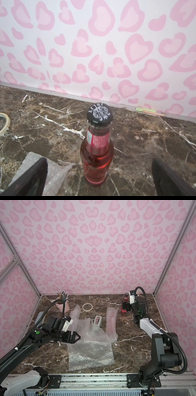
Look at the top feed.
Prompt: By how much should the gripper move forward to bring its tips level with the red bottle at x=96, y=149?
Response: Around 1.5 inches.

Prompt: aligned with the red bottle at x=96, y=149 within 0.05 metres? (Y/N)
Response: Y.

